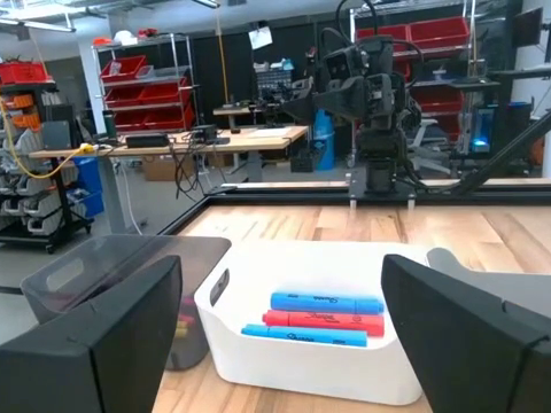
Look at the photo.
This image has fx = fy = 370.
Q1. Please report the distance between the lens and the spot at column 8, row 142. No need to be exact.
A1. roughly 8 ft

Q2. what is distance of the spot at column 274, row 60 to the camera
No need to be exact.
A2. roughly 12 ft

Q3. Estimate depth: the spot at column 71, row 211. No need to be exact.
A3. roughly 9 ft

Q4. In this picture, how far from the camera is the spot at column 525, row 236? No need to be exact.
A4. roughly 2 ft

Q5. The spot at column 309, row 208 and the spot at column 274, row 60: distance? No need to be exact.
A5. roughly 11 ft

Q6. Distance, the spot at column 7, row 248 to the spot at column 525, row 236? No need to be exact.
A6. roughly 10 ft

